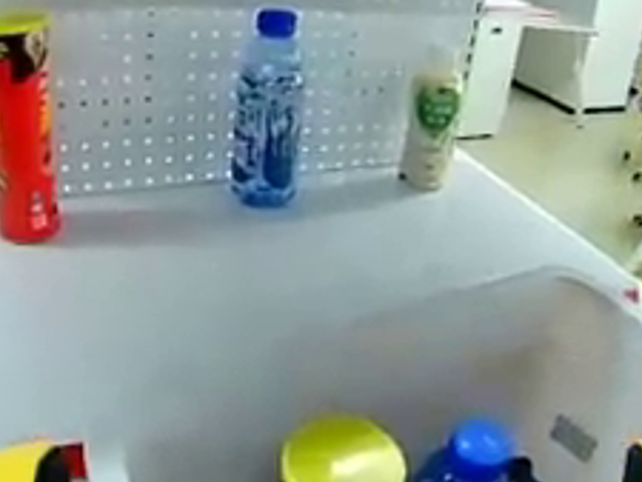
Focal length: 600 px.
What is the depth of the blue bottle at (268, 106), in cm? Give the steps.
Real size ≈ 20.7 cm
Edges: (261, 207), (275, 11)
Apparent size = √((275 − 261)² + (207 − 11)²) = 196 px
Distance = focal length × real size ÷ apparent size = 600 × 20.7 ÷ 196 = 63.4 cm
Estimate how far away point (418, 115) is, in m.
0.713
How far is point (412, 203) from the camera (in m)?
0.706
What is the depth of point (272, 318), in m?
0.486
